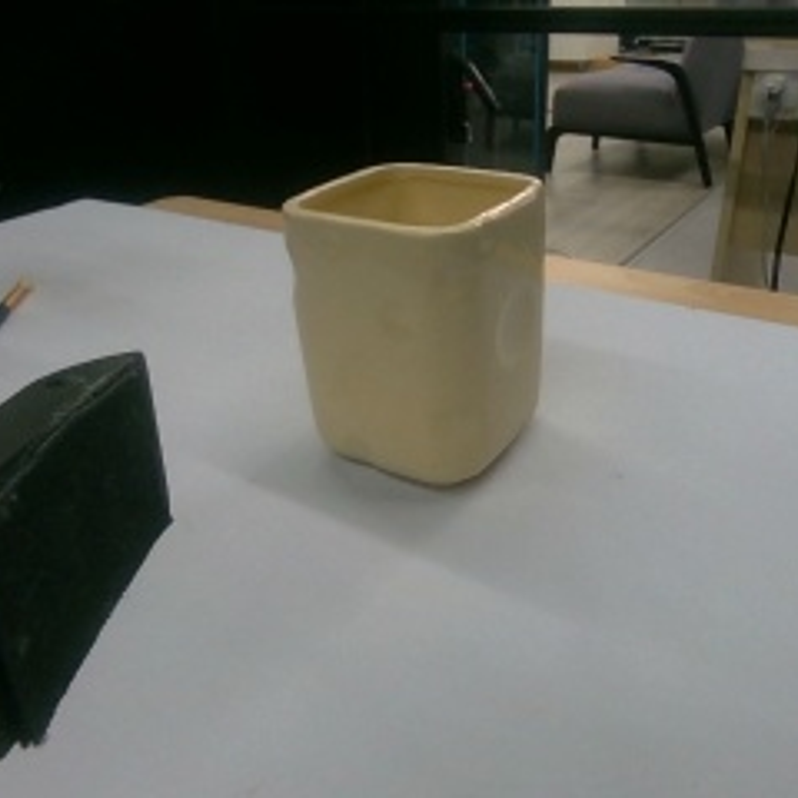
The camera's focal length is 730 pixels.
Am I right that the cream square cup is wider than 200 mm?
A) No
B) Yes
A) No

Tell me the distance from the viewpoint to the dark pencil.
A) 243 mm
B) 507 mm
B) 507 mm

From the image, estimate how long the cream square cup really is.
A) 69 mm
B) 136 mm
B) 136 mm

